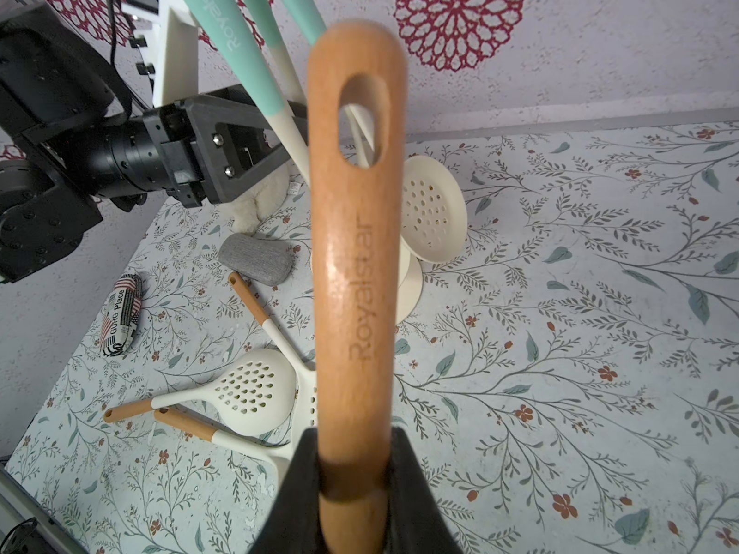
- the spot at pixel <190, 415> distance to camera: 46 cm
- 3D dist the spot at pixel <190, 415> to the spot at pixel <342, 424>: 50 cm
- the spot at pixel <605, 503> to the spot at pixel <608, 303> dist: 18 cm
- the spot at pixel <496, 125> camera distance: 54 cm
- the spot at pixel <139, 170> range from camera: 23 cm
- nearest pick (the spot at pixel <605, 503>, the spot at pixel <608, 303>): The spot at pixel <605, 503>
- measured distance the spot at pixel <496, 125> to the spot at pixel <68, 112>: 56 cm
